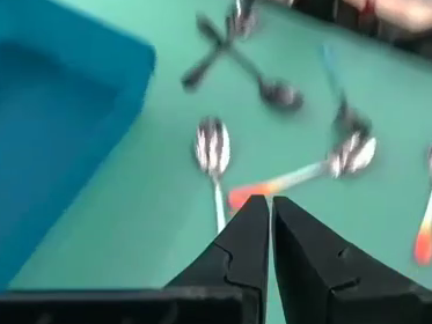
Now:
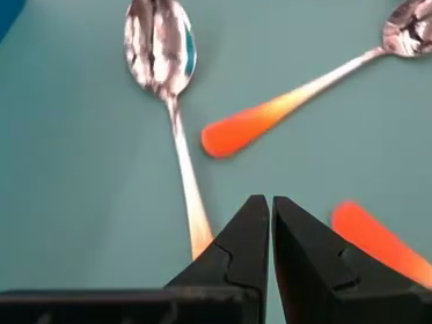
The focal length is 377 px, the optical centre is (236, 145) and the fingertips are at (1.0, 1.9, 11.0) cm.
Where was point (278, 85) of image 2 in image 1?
[272, 175]
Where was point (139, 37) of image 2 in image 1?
[203, 139]
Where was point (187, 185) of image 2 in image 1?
[220, 222]
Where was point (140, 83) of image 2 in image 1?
[200, 163]
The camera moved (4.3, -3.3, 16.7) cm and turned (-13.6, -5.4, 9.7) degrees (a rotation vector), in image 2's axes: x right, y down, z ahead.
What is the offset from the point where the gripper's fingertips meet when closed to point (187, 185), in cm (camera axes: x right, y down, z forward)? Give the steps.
In image 1: (220, 222)
Lens distortion: small
Corrected for the turn = (220, 222) rotated by (13.6, 5.4, -9.7) degrees = (261, 130)
Parallax in x = 261 - 187 = 74 px
Pixels from centre = 261 - 236 = 25 px
Depth = (focal length × move right - pixels from centre × move ahead) / parallax = (377 × 4.3 - 25 × 16.7) / 74 = (1621.1 - 417.5) / 74 = 1203.6 / 74 = 16.3 cm
Right of the camera = (x - centre x) × depth / focal length = (187 - 236) × 16.3 / 377 = -2.1 cm
Down from the camera = (y - centre y) × depth / focal length = (185 - 145) × 16.3 / 377 = 1.7 cm
Offset = (right, down, depth) - fingertips = (-2.1, 1.7, 16.3) - (1.0, 1.9, 11.0) = (-3.1, -0.2, 5.3) cm
If I closed now, would that point be between the fingertips? no
